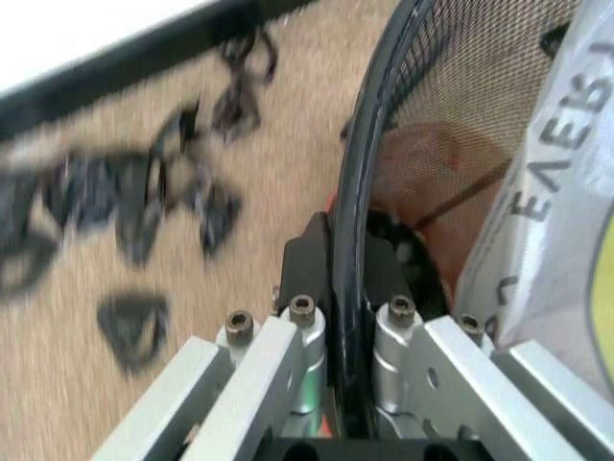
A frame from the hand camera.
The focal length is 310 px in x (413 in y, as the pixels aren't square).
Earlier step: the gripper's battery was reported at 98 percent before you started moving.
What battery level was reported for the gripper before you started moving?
The gripper's battery was reported at 98 percent.

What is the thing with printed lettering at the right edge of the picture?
A whitish plastic bag or wrapper

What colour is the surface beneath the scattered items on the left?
Tan or light brown

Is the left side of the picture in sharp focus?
No, the items and surface on the left look blurry.

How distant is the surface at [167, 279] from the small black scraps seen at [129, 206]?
7.2 cm

